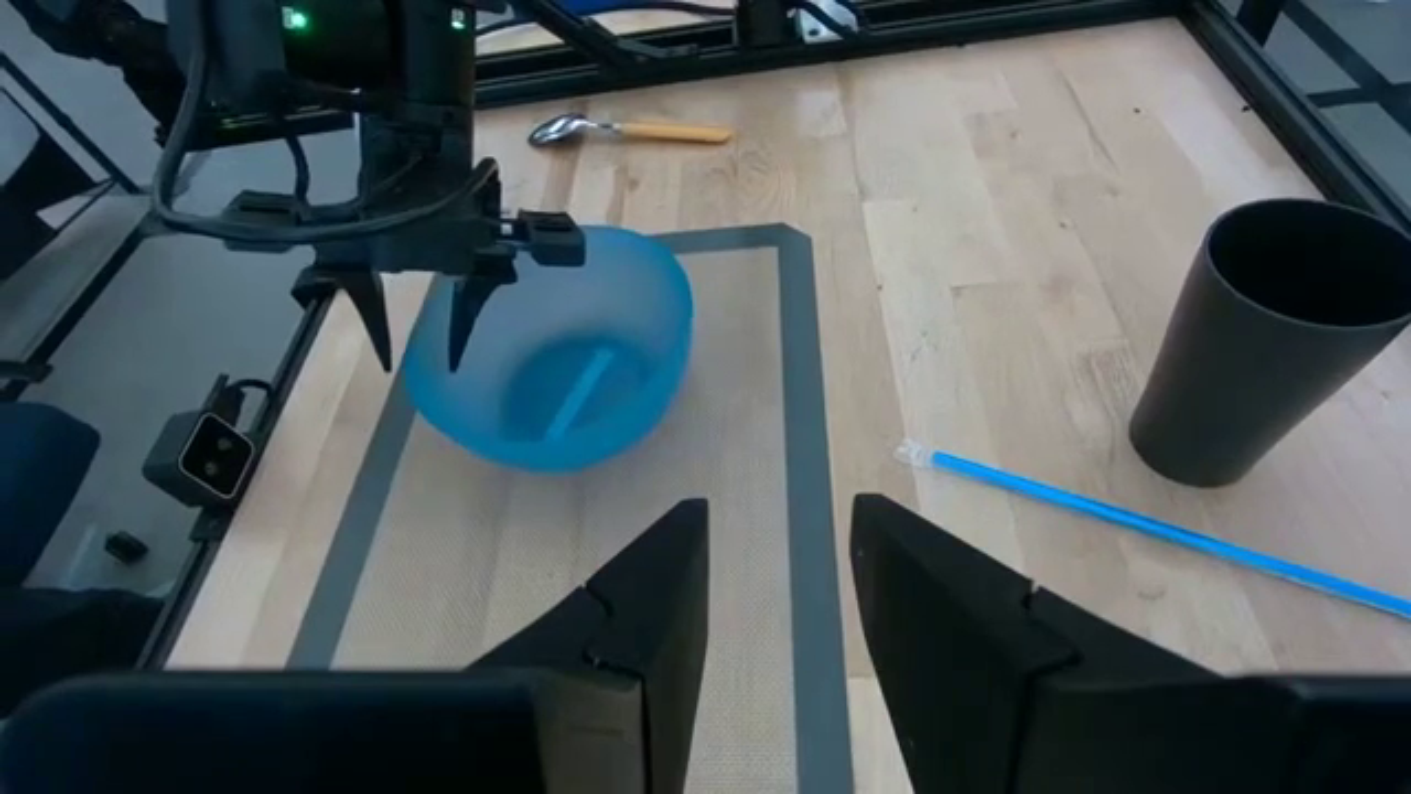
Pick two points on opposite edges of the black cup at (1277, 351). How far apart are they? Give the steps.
Physical size ≈ 13.5 cm
Endpoints: (1225, 483), (1335, 207)
Size in pixels = √((1335 − 1225)² + (483 − 207)²) = 297 px
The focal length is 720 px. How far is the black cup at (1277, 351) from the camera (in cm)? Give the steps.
Distance from the camera = focal length × physical size ÷ size in pixels = 720 × 13.5 ÷ 297 = 32.7 cm
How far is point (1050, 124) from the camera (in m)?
0.563
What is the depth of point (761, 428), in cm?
42.9
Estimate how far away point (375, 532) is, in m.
0.425
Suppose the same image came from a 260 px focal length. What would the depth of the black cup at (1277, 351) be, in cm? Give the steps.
Distance from the camera = focal length × physical size ÷ size in pixels = 260 × 13.5 ÷ 297 = 11.8 cm
